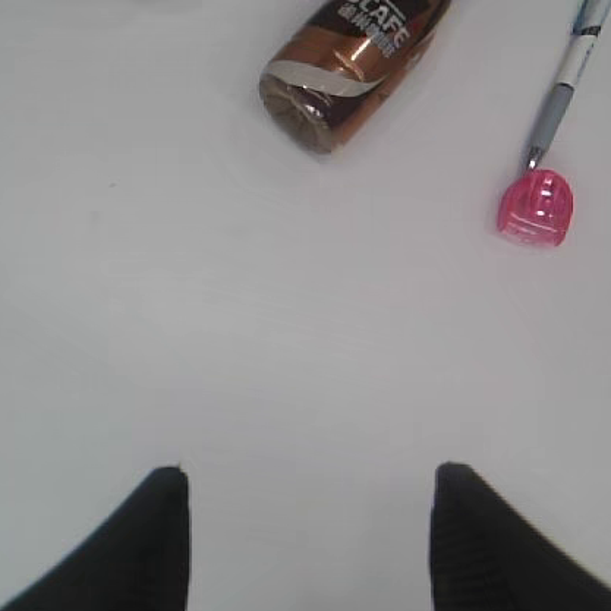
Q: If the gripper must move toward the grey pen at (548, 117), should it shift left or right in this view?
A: right
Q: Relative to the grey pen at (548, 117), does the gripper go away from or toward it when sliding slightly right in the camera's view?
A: toward
